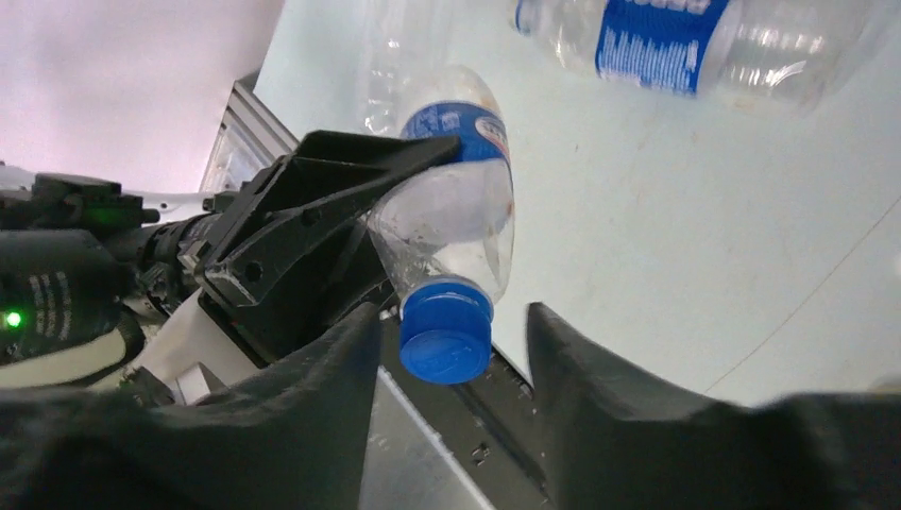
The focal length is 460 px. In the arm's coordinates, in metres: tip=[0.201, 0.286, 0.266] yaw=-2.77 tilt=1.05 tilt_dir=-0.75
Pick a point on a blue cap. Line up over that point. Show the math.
Blue cap: pixel (448, 310)
Spot straight below the gripper: (452, 310)
Error right in the image: about 0.006 m
Error up in the image: about 0.001 m
Image right, in the arm's axes = (cos(yaw), sin(yaw)) = (cos(-2.77), sin(-2.77)) = (-0.932, -0.363)
Image up, in the arm's axes = (-sin(yaw), cos(yaw)) = (0.363, -0.932)
Move = error right * image right + error up * image up = 0.006 * (-0.932, -0.363) + 0.001 * (0.363, -0.932) = (-0.005, -0.003) m
Goal = tip + move = (0.201, 0.286) + (-0.005, -0.003) = (0.196, 0.283) m
Distance to move = sqrt((-0.005)^2 + (-0.003)^2) = 0.006 m
Lined up before moving (within 0.02 m)? 0.006 < 0.02, so yes
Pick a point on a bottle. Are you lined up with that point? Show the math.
Bottle: pixel (439, 223)
Spot straight below the gripper: (452, 310)
Error right in the image: about -0.014 m
Error up in the image: about 0.029 m
Image right, in the arm's axes = (cos(yaw), sin(yaw)) = (cos(-2.77), sin(-2.77)) = (-0.932, -0.363)
Image up, in the arm's axes = (-sin(yaw), cos(yaw)) = (0.363, -0.932)
Move = error right * image right + error up * image up = -0.014 * (-0.932, -0.363) + 0.029 * (0.363, -0.932) = (0.024, -0.022) m
Goal = tip + move = (0.201, 0.286) + (0.024, -0.022) = (0.225, 0.264) m
Distance to move = sqrt(0.024^2 + (-0.022)^2) = 0.033 m
Lined up (within 0.02 m)? 0.033 >= 0.02, so no
